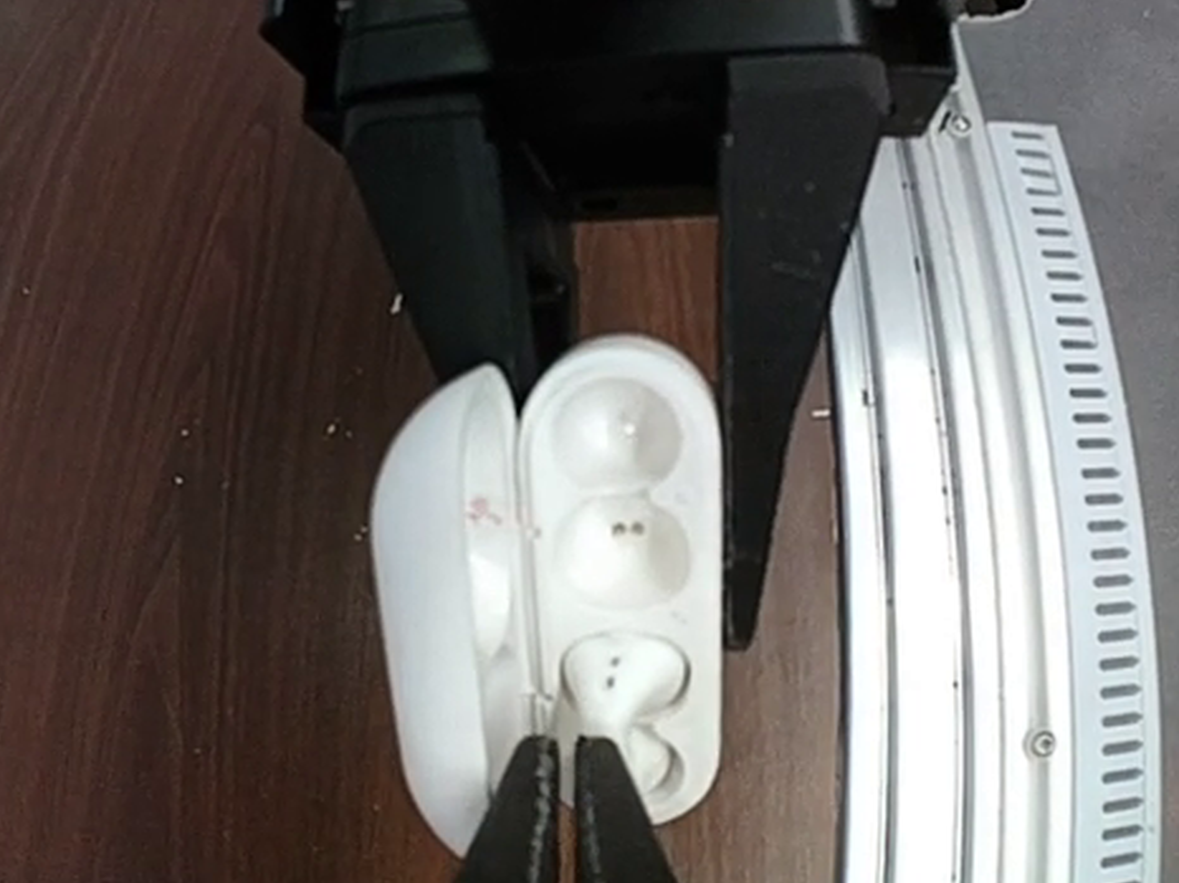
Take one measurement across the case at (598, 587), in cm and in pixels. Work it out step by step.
Physical size: about 3.9 cm
Edge pixels: (383, 615), (719, 572)
Size in the image = sqrt((719 - 383)^2 + (615 - 572)^2) = 339 px
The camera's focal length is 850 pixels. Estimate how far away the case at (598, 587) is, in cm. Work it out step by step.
Depth = focal length * physical size / size in the image = 850 * 3.9 / 339 = 9.8 cm
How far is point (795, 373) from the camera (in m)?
0.101
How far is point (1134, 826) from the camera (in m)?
0.232
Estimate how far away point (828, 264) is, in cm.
9.8
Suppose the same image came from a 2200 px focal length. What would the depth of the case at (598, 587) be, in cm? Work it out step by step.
Depth = focal length * physical size / size in the image = 2200 * 3.9 / 339 = 25.3 cm
